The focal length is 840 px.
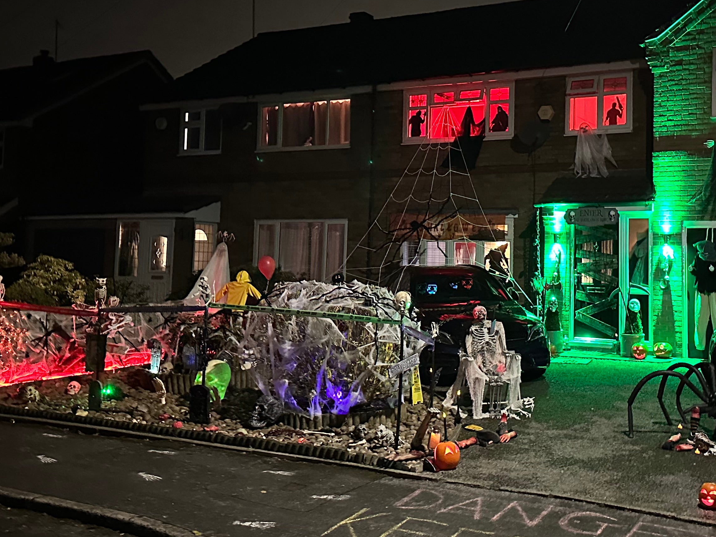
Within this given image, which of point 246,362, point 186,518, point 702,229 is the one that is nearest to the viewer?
point 186,518

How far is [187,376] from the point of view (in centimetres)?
1192

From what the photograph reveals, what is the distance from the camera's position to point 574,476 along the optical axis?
25.8 feet

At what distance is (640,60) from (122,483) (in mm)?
13744

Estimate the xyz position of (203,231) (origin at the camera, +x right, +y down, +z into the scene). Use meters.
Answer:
(-4.17, -1.05, 23.78)

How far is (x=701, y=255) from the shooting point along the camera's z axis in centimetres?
1594

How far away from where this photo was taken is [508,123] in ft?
63.1

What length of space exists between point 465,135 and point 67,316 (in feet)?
33.1

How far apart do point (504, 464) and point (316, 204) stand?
47.3ft

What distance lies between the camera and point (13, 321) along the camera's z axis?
1318cm

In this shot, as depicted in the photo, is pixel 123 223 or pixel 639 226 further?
pixel 123 223

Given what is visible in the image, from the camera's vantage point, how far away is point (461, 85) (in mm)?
19969

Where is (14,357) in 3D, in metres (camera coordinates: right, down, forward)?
(-5.01, 1.28, 13.29)

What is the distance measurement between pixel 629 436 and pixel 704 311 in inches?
312

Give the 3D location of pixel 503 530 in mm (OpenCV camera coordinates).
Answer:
(1124, 1994, 6543)

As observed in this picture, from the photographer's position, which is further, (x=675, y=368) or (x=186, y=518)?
(x=675, y=368)

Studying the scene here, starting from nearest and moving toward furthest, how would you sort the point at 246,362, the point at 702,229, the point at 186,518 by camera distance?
the point at 186,518 < the point at 246,362 < the point at 702,229

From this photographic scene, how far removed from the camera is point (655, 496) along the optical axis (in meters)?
7.15

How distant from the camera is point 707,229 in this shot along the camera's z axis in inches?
638

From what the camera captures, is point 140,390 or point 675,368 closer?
point 675,368

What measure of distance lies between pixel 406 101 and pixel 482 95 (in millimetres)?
2072

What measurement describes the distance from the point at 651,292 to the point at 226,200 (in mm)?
12040

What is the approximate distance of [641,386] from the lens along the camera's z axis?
366 inches
